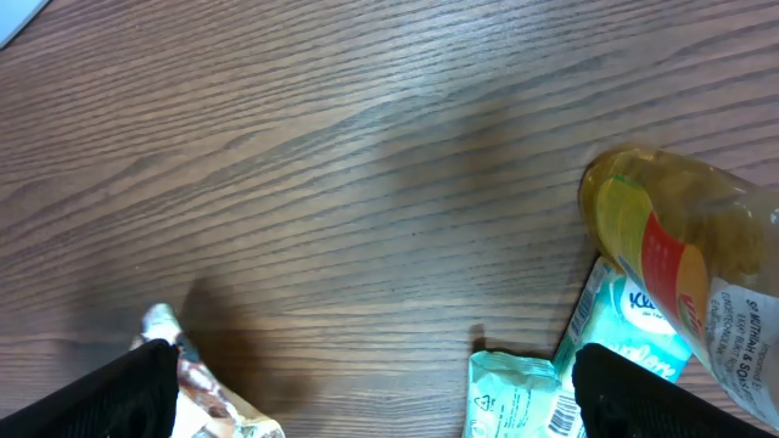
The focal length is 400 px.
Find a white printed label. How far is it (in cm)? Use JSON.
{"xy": [743, 323], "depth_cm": 9.0}
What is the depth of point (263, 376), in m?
0.290
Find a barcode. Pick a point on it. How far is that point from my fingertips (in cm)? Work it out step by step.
Where the fingertips would meet: at (385, 362), depth ≈ 9.5 cm
Barcode: at (582, 312), depth ≈ 21.7 cm
Forward = object depth - fingertip depth = 21.7 - 9.5 = 12.2 cm
Right of the fingertips ≈ 10.8 cm
Down from the fingertips ≈ 1.7 cm
Straight-line distance = √(forward² + right² + down²) = √(12.2² + 10.8² + 1.7²) = 16.4 cm
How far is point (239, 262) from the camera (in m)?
0.263
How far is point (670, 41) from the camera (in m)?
0.181
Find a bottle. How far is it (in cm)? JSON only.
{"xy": [683, 220], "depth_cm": 12.1}
